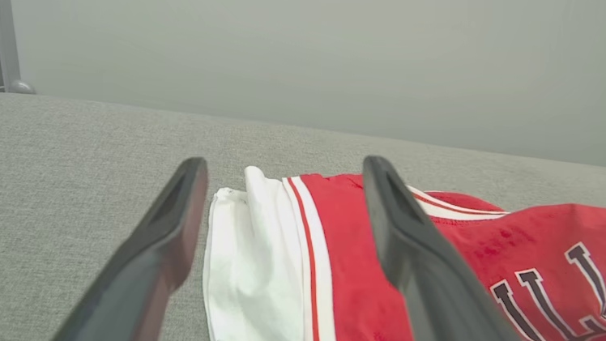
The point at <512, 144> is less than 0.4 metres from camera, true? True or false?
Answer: False.
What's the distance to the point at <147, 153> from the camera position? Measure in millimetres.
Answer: 327 millimetres.
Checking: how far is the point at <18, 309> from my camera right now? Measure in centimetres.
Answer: 19.6 centimetres.
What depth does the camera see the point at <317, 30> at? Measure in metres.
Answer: 0.607 metres.
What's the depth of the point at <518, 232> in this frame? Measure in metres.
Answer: 0.278 metres.
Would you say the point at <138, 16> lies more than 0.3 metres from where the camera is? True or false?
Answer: True.
